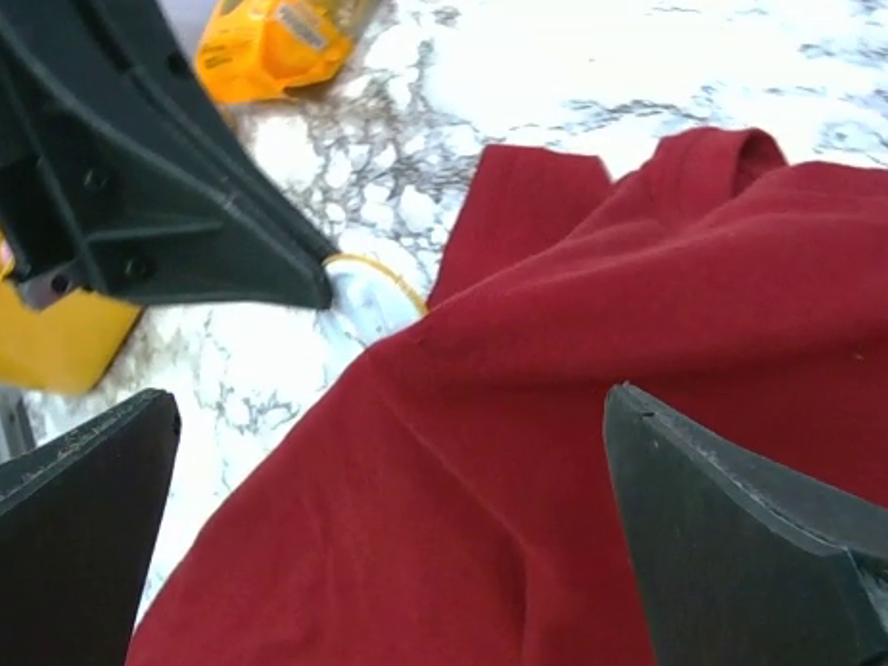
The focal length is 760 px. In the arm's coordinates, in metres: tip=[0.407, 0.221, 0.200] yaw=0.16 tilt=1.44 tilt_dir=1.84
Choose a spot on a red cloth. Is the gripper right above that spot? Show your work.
Red cloth: pixel (409, 590)
Where the gripper would land: (711, 555)
Error right in the picture ≈ -0.140 m
Error up in the picture ≈ 0.004 m
Picture right, in the arm's axes = (cos(yaw), sin(yaw)) = (cos(0.16), sin(0.16)) = (0.987, 0.159)
Picture up, in the arm's axes = (-sin(yaw), cos(yaw)) = (-0.159, 0.987)
Move = error right × picture right + error up × picture up = -0.140 × (0.987, 0.159) + 0.004 × (-0.159, 0.987) = (-0.139, -0.018) m
New position = tip + move = (0.407, 0.221) + (-0.139, -0.018) = (0.268, 0.203) m
Length of the move = √((-0.139)² + (-0.018)²) = 0.140 m
Lined up (within 0.02 m)? 0.140 ≥ 0.02, so no
